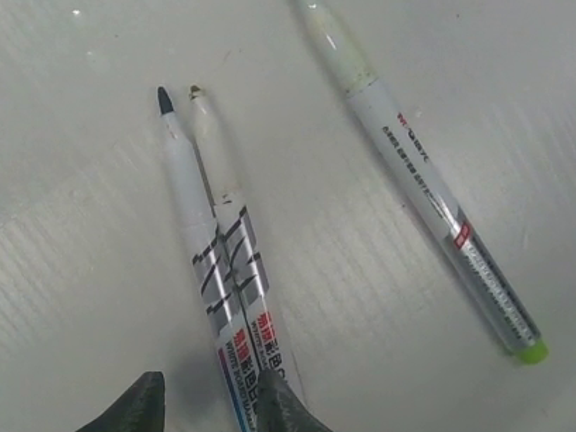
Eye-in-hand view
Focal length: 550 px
Query: Would panning the wrist camera slightly right bring the green cap at <533, 355> nearer the image centre?
Result: yes
Query: If you read the photo like a line of Hebrew text, does the green cap at <533, 355> come before or after the middle?
Result: before
